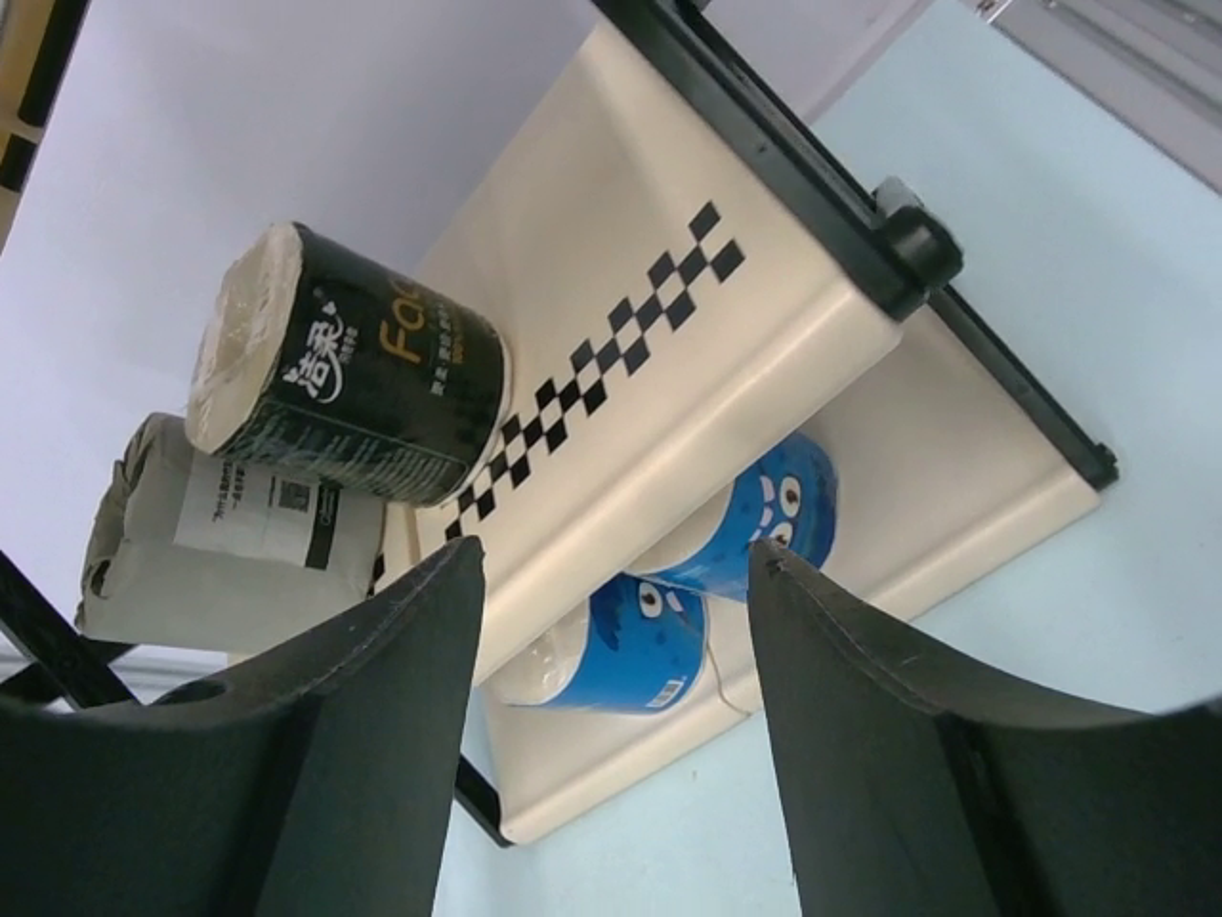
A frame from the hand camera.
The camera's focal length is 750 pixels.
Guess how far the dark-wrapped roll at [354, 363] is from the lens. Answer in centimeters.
28.0
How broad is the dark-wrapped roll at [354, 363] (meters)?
0.090
